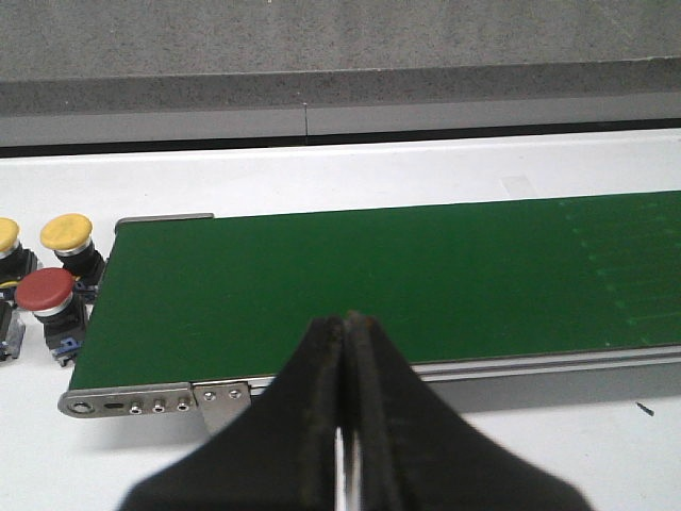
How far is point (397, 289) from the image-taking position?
37.5 cm

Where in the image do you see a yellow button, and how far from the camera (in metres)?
(65, 233), 0.408 metres

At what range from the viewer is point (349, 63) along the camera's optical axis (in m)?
0.559

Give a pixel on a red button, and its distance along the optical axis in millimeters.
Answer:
(45, 293), 365 millimeters

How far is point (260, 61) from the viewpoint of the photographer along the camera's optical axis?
0.561 meters

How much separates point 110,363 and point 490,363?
0.242 metres

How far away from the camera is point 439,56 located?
56.8cm

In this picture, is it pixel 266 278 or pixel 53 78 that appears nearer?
pixel 266 278

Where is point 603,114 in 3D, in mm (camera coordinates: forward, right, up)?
(623, 311, 139)

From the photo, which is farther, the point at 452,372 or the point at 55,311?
the point at 55,311

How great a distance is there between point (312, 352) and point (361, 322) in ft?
0.056

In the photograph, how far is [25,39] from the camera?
1.941 feet

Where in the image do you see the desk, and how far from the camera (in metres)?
(319, 177), 0.575 metres

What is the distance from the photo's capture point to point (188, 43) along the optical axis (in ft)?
1.935

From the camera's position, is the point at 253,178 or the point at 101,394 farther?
the point at 253,178

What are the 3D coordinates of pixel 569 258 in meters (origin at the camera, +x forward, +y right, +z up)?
(0.396, 0.172, -0.020)

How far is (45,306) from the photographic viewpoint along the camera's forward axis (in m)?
0.360

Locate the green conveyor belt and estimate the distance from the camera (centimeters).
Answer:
(374, 289), 37.5 centimeters

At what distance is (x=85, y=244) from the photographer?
0.417m

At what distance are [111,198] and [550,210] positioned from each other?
1.408 ft

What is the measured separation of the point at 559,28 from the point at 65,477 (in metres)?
0.653
